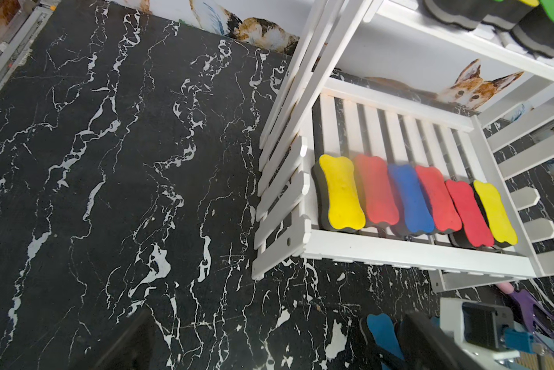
The yellow eraser near (488, 195) sits 12.8 in from the gripper's fingertips.
